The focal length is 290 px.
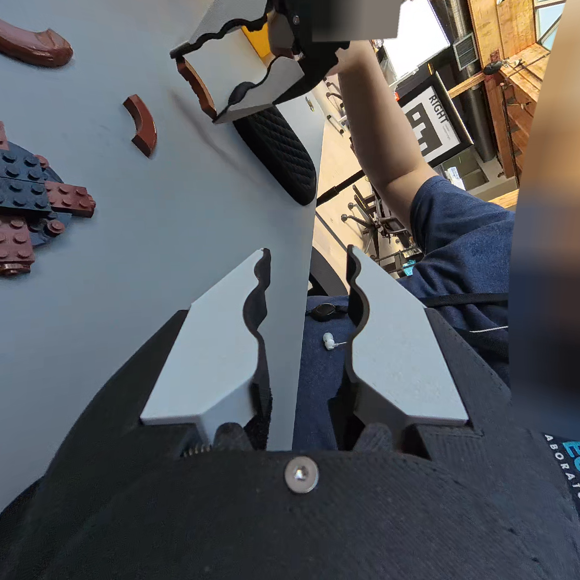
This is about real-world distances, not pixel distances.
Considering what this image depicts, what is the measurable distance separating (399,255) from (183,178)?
8.457 ft

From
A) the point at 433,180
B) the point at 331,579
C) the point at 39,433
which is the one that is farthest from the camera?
the point at 433,180

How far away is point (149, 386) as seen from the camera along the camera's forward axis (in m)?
0.074

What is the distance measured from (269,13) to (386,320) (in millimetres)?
343

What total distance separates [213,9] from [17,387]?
303 millimetres

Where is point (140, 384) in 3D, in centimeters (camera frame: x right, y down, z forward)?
(-3.6, 2.3, 7.5)

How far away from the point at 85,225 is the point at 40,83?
0.099 m

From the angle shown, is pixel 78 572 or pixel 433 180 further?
pixel 433 180

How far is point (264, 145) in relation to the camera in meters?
0.374

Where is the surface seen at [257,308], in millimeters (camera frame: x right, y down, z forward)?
(-11, 6, 105)

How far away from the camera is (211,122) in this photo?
32.5cm

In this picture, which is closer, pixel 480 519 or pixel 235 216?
pixel 480 519

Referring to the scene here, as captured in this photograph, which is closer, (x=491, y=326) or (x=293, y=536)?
(x=293, y=536)

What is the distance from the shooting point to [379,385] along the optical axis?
0.069 metres

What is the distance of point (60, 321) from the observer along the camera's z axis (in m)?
0.166

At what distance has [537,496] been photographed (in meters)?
0.049

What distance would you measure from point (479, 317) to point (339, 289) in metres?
0.393

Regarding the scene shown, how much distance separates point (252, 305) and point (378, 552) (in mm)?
71

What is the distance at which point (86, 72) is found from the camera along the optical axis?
0.721 ft

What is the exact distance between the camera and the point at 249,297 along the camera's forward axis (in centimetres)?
10.0

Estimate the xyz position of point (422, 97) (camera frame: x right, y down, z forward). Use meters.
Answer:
(0.408, -0.590, 0.814)

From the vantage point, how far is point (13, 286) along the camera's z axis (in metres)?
0.155

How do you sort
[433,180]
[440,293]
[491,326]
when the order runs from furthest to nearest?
[433,180] → [440,293] → [491,326]
